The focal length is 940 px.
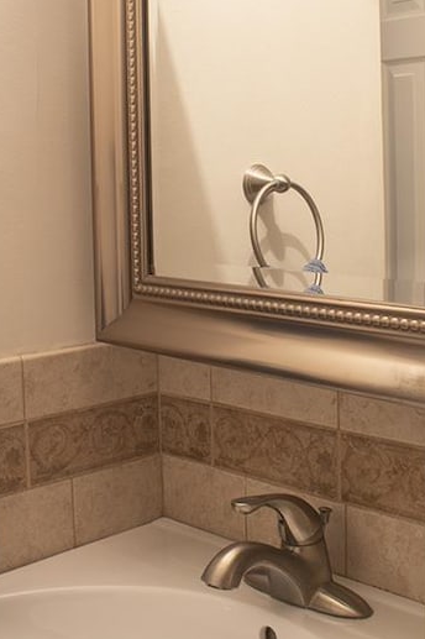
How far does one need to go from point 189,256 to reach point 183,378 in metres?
0.20

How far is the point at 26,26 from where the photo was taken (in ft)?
3.78

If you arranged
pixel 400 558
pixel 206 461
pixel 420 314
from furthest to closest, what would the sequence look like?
1. pixel 206 461
2. pixel 400 558
3. pixel 420 314

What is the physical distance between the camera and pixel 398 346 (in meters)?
0.91

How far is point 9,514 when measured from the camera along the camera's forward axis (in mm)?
1185

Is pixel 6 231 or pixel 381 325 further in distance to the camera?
pixel 6 231

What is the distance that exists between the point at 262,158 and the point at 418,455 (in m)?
0.37

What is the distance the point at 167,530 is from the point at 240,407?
22cm

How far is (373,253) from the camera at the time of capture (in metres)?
0.95

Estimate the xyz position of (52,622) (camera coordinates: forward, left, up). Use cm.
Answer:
(113, 18, -35)

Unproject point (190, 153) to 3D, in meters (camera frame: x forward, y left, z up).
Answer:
(1.15, 0.03, 0.20)

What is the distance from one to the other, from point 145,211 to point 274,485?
0.38 m

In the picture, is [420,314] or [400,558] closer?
[420,314]

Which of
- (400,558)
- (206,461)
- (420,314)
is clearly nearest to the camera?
(420,314)

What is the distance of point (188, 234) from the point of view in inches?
45.7

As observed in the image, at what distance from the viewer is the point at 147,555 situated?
4.01 feet

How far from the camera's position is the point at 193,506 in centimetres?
131

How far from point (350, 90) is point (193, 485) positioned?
59 centimetres

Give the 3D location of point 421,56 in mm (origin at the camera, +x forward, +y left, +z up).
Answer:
(885, -202, 253)

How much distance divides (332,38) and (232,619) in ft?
2.10

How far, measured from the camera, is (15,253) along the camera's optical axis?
117cm

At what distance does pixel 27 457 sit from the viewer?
1.19 meters

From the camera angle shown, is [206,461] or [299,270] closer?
[299,270]
